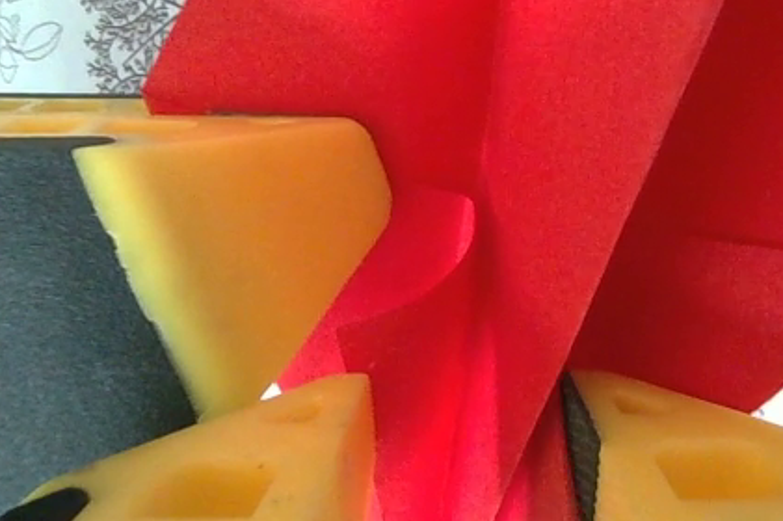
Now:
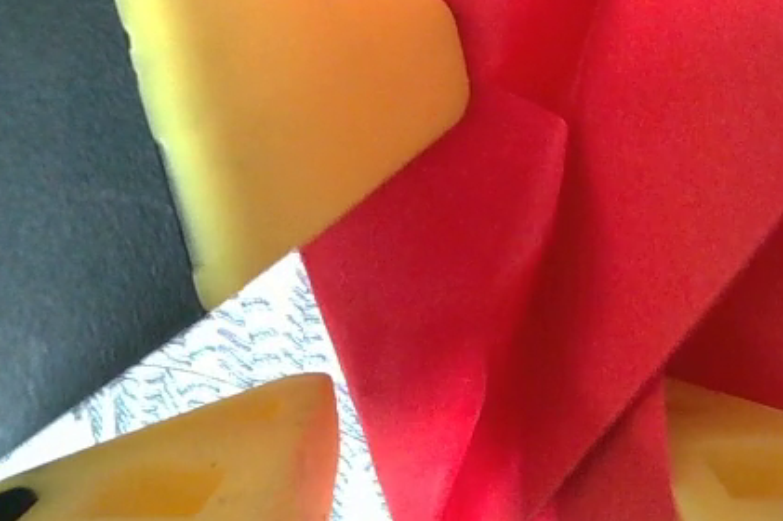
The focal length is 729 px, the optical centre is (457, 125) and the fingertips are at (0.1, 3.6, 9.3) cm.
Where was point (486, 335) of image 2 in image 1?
[426, 387]
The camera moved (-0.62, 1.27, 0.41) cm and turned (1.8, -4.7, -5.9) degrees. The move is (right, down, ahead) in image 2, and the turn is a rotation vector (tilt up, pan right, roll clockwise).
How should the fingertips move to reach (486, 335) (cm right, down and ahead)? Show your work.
Match in image 1: (426, 387)
Lens distortion: small
Corrected for the turn = (426, 387) rotated by (-1.8, 4.7, 5.9) degrees = (457, 411)
Parallax in y = 411 - 335 = 76 px
Pixels from centre = 411 - 125 = 286 px
Depth = (focal length * move down - pixels from centre * move ahead) / parallax = (729 * 1.27 - 286 * 0.41) / 76 = (925.83 - 117.26) / 76 = 808.57 / 76 = 10.6 cm
Right of the camera = (x - centre x) * depth / focal length = (486 - 457) * 10.6 / 729 = 0.4 cm
Down from the camera = (y - centre y) * depth / focal length = (335 - 125) * 10.6 / 729 = 3.1 cm
Offset = (right, down, depth) - fingertips = (0.4, 3.1, 10.6) - (0.1, 3.6, 9.3) = (0.3, -0.5, 1.3) cm
Between the fingers? maybe
